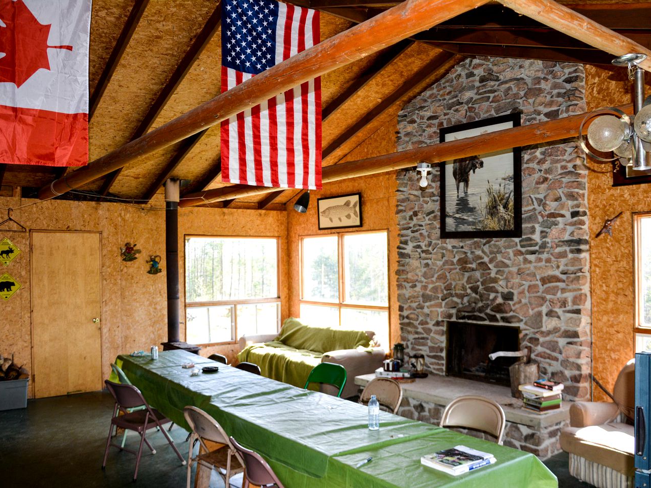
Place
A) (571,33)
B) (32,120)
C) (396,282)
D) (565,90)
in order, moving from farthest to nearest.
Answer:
(396,282) > (565,90) > (32,120) > (571,33)

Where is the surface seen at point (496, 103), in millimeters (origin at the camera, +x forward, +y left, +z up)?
(6265, -2038, 1679)

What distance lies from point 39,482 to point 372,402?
3299mm

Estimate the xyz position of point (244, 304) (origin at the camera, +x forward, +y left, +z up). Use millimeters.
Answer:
(9879, 1496, -1130)

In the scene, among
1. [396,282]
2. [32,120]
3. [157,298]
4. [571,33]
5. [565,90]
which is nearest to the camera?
[571,33]

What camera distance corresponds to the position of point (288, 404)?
4142 mm

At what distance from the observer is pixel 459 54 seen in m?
6.39

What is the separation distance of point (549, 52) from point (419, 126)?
6.93 feet

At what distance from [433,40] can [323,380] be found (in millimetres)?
3850

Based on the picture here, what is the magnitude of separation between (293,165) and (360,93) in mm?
2962

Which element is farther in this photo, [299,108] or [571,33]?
[299,108]

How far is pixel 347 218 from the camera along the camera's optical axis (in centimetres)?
876

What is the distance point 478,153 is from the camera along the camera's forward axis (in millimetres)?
4859

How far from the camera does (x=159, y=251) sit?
905 centimetres

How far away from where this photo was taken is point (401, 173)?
7474 mm

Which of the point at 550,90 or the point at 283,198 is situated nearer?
the point at 550,90

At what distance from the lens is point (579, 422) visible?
15.4ft

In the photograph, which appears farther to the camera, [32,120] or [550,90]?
[550,90]

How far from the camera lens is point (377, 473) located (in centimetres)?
275

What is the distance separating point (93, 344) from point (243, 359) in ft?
7.74

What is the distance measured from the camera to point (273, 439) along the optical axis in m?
3.40

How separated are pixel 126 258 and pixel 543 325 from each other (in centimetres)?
637

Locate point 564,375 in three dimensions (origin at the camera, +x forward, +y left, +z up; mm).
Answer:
(5576, -2552, -1402)
